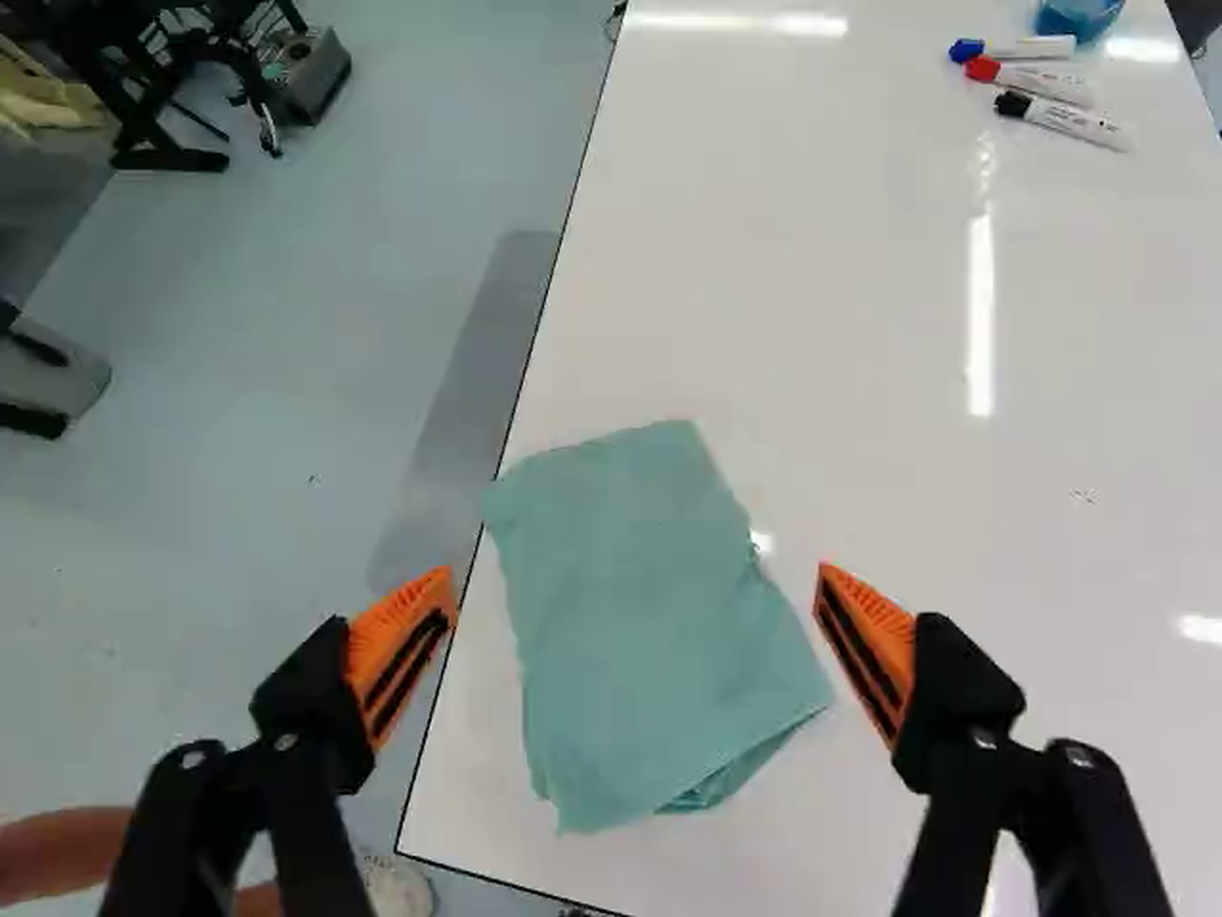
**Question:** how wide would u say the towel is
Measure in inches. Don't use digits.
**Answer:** Seven inches.

